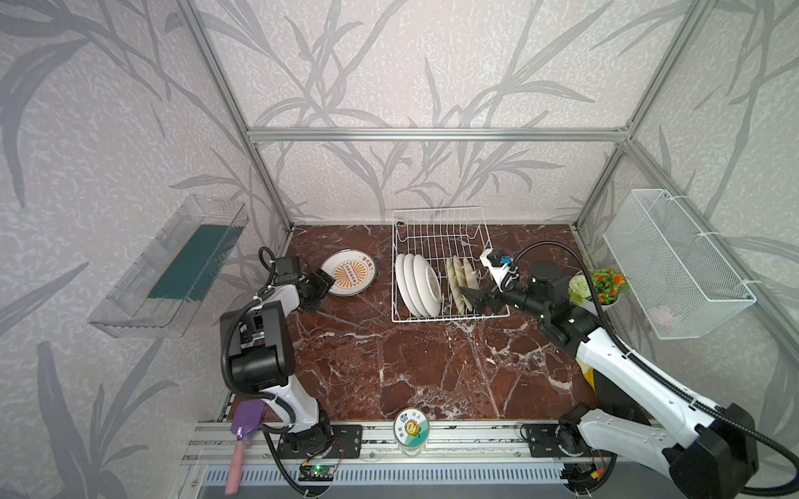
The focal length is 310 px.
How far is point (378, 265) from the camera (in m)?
1.11
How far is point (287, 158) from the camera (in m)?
1.05
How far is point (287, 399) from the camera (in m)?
0.55
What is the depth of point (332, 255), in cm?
111.6
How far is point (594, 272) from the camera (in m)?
0.89
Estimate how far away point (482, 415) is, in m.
0.80
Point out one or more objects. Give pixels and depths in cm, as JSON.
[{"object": "purple pink brush", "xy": [250, 413], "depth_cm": 79.9}, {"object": "aluminium front rail", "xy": [200, 439], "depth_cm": 76.5}]
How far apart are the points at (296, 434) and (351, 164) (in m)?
0.81
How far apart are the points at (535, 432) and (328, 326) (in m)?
0.64
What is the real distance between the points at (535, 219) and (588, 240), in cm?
22.1
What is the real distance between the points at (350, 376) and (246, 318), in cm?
42.3
